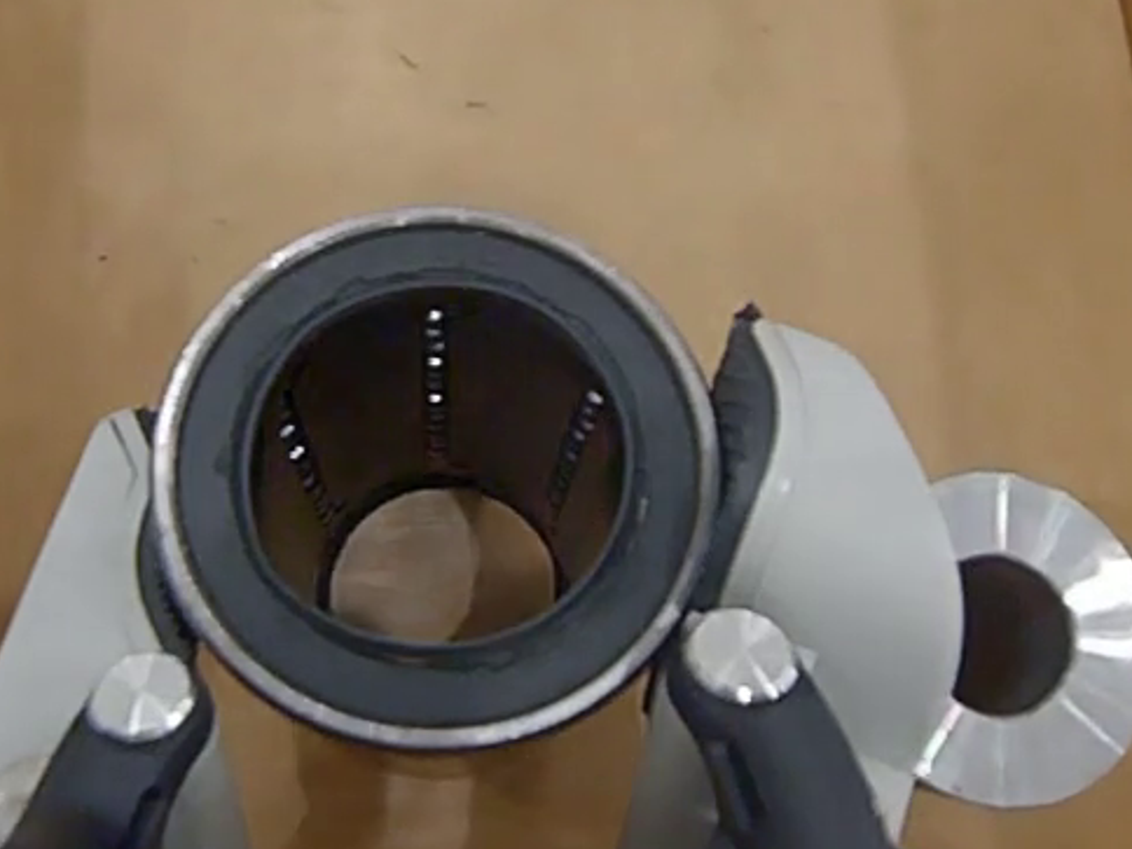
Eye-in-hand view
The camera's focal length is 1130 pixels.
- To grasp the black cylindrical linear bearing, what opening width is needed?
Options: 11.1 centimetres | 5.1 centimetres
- 5.1 centimetres
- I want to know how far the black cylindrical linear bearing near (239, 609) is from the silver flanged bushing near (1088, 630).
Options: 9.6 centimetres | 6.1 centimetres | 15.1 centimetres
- 9.6 centimetres
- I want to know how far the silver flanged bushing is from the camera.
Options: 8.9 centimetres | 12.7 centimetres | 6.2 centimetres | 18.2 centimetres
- 12.7 centimetres
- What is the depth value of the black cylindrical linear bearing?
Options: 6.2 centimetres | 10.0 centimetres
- 10.0 centimetres
